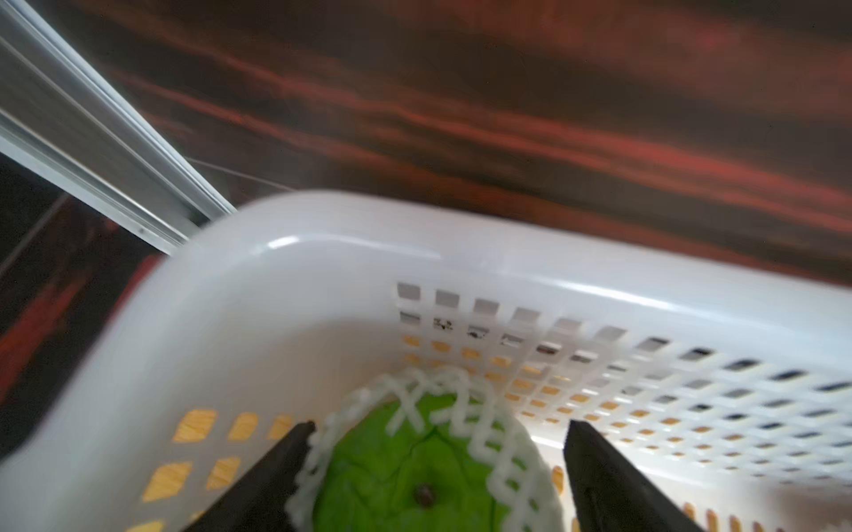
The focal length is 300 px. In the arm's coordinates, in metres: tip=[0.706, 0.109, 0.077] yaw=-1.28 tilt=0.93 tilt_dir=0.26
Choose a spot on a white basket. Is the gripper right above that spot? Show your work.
White basket: pixel (738, 335)
Going straight down, the gripper lands at: (436, 438)
Gap right in the image ≈ 0.062 m
Gap up in the image ≈ 0.019 m
Image right, in the arm's axes = (cos(yaw), sin(yaw)) = (cos(-1.28), sin(-1.28)) = (0.287, -0.958)
Image up, in the arm's axes = (-sin(yaw), cos(yaw)) = (0.958, 0.287)
Move = gap right * image right + gap up * image up = 0.062 * (0.287, -0.958) + 0.019 * (0.958, 0.287) = (0.036, -0.054) m
Target = tip + move = (0.706, 0.109) + (0.036, -0.054) = (0.742, 0.055) m
Distance to move = sqrt(0.036^2 + (-0.054)^2) = 0.065 m
Lined up (within 0.02 m)? 0.065 >= 0.02, so no
